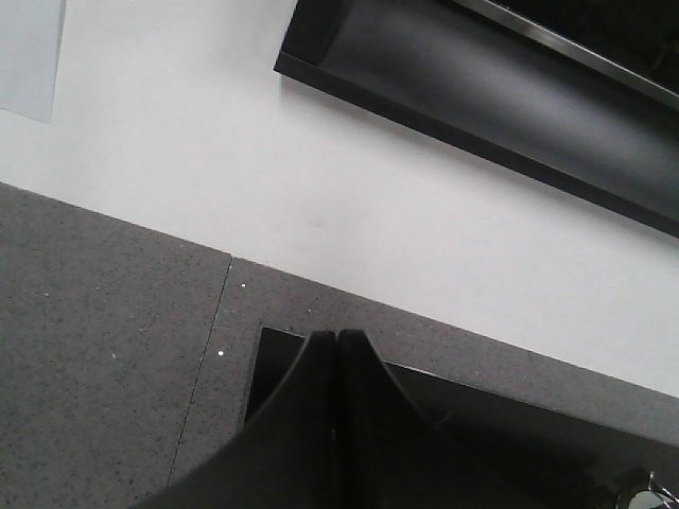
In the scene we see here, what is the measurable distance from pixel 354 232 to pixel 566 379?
0.41m

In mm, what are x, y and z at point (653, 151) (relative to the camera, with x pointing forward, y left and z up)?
(531, -318, 102)

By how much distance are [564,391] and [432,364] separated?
0.22 meters

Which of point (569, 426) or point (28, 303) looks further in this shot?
point (569, 426)

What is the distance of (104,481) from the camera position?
1.554 feet

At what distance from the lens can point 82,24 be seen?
0.50 metres

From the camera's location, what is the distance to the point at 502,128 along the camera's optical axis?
1.678 ft

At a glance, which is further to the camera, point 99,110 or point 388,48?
point 99,110

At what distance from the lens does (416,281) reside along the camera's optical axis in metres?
0.73

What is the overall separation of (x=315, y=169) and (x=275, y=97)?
3.88 inches

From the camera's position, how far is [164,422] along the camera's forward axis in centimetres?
52.9

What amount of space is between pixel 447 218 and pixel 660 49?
0.913 ft

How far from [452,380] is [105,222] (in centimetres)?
50.0

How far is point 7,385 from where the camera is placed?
0.49 metres

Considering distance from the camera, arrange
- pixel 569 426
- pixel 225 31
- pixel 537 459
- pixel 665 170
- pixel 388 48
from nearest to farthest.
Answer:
pixel 388 48
pixel 225 31
pixel 665 170
pixel 537 459
pixel 569 426

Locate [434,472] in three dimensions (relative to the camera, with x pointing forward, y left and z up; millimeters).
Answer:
(66, -12, -28)

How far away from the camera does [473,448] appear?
63.9 centimetres

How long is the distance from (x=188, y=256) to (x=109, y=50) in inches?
10.41

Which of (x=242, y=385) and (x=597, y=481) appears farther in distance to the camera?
(x=597, y=481)

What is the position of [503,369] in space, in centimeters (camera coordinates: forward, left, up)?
(76.5, -23.9, -17.2)

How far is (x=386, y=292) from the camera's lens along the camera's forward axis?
0.75 m

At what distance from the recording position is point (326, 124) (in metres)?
0.57

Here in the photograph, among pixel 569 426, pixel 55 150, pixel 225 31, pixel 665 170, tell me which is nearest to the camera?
pixel 225 31
